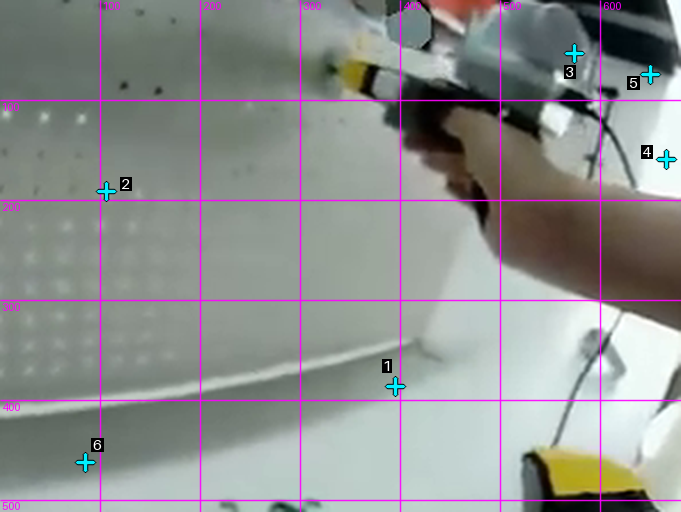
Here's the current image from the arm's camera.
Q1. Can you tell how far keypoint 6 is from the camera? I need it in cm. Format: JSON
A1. {"answer_cm": 32.5}

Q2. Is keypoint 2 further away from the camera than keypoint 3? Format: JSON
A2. {"answer": true}

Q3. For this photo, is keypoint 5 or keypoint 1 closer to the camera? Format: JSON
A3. {"answer": "keypoint 1"}

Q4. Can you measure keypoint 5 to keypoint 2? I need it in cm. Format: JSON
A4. {"answer_cm": 598.0}

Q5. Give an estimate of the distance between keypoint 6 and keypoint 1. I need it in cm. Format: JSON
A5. {"answer_cm": 37.1}

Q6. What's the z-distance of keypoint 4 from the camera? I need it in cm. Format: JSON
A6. {"answer_cm": 443.9}

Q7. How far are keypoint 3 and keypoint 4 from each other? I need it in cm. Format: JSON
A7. {"answer_cm": 553.7}

